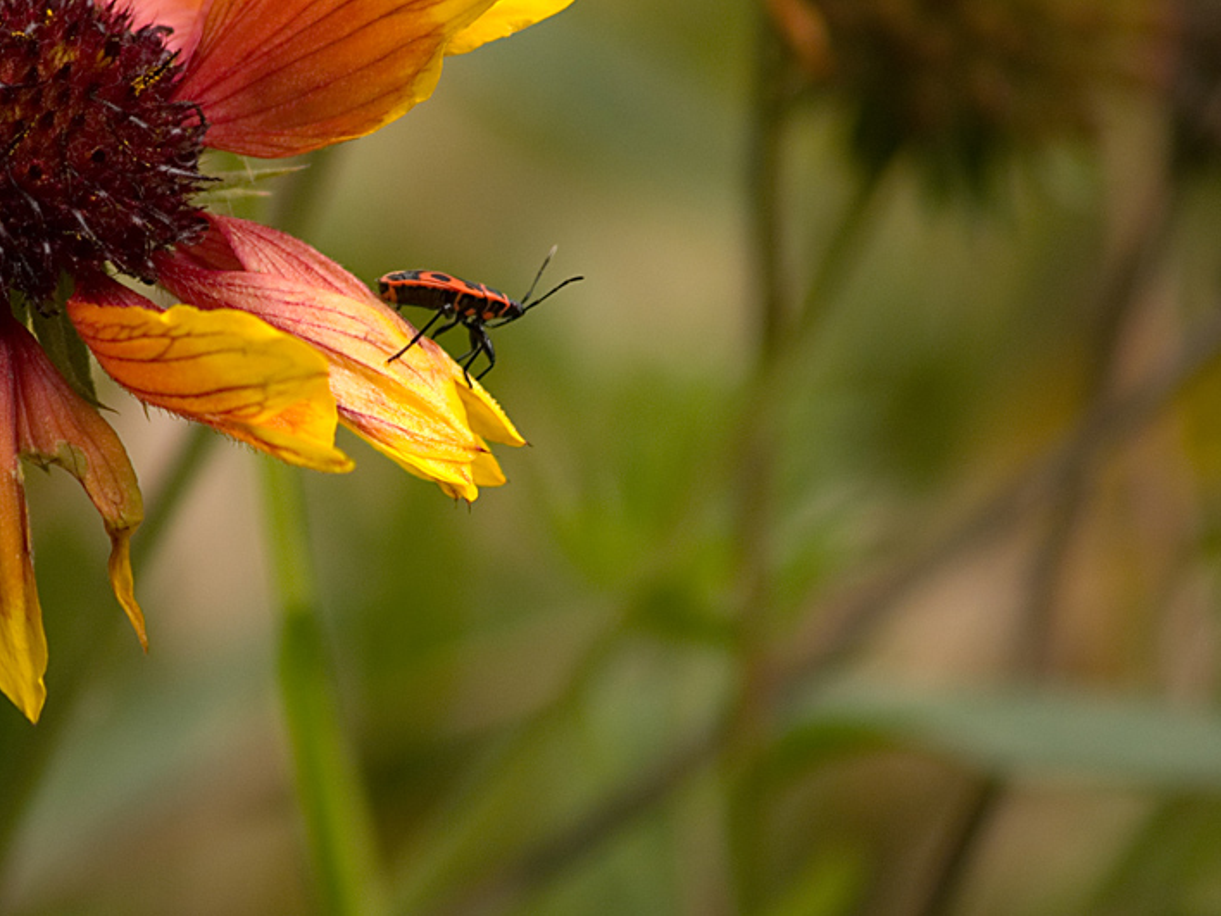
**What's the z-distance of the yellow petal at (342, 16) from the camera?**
14.7 centimetres

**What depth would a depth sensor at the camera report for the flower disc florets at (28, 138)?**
14.9 centimetres

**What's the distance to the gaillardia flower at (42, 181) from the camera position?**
14.7 centimetres

